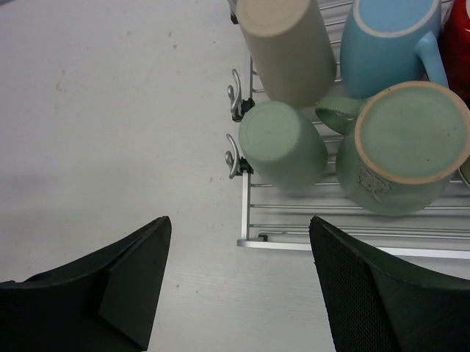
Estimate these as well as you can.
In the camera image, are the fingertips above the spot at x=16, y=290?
Yes.
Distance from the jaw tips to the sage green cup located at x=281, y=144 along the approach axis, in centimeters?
I'd say 8.3 cm.
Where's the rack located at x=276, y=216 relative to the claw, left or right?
Right for the rack.
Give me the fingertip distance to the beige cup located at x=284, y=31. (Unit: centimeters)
I estimate 14.7 cm.
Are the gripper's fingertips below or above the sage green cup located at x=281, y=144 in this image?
The gripper's fingertips appear below the sage green cup located at x=281, y=144 in the image.
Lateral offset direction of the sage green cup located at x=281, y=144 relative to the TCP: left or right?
Right, as far as I can tell.
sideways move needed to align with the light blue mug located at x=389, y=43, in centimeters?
About 11.2 cm to the right.
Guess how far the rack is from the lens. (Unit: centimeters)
It's about 37.6 cm away.
